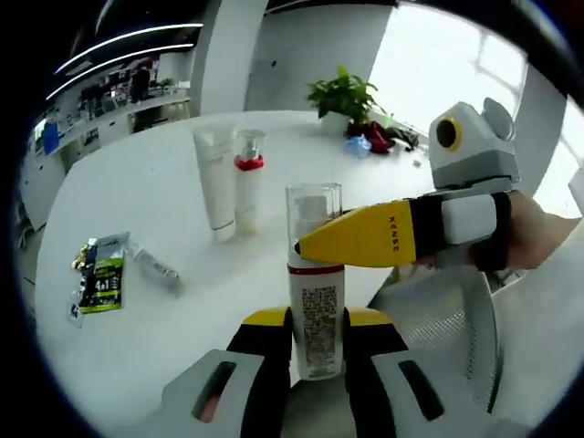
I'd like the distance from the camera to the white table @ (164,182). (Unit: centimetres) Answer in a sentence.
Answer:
The z-distance from the camera to the white table @ (164,182) is 36.6 cm.
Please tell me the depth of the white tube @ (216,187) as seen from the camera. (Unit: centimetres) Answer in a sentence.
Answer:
In camera coordinates, the white tube @ (216,187) has a depth of 22.7 cm.
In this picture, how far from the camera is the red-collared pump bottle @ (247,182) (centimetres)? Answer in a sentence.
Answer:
The camera sees the red-collared pump bottle @ (247,182) at a depth of 25.8 cm.
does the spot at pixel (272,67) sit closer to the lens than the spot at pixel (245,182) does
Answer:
no
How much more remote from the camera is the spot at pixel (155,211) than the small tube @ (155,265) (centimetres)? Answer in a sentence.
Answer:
The camera's distance to the spot at pixel (155,211) is greater than its distance to the small tube @ (155,265) by 10.2 cm.
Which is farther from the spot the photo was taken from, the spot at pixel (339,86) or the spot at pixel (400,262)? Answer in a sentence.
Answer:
Of the spot at pixel (339,86) and the spot at pixel (400,262), the more distant from the viewpoint is the spot at pixel (339,86).
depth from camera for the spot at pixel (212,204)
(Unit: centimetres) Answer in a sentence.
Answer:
The spot at pixel (212,204) lies at roughly 24.0 cm from the camera.
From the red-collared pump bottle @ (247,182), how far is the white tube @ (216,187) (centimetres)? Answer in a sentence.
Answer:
Going straight from the red-collared pump bottle @ (247,182) to the white tube @ (216,187) covers 4.7 cm.
